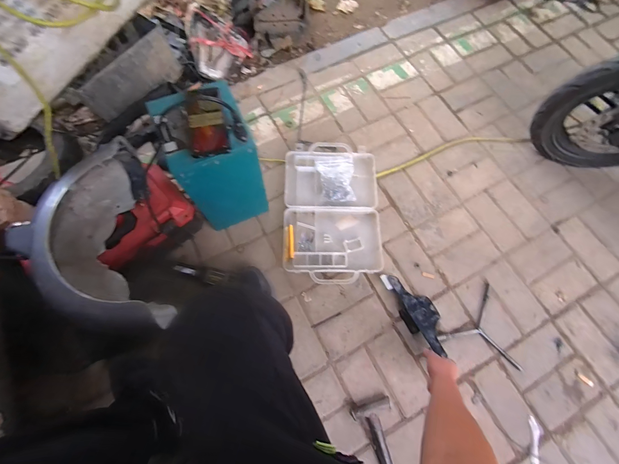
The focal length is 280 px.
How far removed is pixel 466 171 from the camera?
0.919 meters

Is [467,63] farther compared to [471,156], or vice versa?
[467,63]

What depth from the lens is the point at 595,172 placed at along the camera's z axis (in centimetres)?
88.7

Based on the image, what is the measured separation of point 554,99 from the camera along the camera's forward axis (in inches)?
29.87

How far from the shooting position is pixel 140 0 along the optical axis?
66.3 cm

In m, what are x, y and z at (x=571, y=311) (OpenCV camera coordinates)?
(0.718, 0.217, 0.764)

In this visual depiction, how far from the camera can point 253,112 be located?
0.971 metres

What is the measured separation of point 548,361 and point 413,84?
0.960 meters

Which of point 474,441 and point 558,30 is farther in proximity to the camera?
point 558,30

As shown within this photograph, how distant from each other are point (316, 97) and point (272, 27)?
1.384 ft

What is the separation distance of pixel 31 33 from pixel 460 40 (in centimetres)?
130.6

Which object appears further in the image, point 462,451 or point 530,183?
point 530,183

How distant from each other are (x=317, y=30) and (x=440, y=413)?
132.4cm

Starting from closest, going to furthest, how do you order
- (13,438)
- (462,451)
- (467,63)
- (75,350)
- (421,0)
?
(462,451) → (13,438) → (75,350) → (467,63) → (421,0)

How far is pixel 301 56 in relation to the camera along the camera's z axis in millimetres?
1077

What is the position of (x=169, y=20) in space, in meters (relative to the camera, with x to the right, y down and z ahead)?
(-0.551, -0.837, 1.097)

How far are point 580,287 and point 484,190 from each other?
36.9 centimetres

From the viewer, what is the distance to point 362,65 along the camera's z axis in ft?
3.471

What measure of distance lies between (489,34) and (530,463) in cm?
142.8

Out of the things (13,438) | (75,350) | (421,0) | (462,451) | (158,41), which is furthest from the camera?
(421,0)

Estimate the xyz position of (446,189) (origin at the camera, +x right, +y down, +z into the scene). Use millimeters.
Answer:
(440, -137, 891)

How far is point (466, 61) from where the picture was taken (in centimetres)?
106.2

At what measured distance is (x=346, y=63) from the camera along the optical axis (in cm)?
106.4
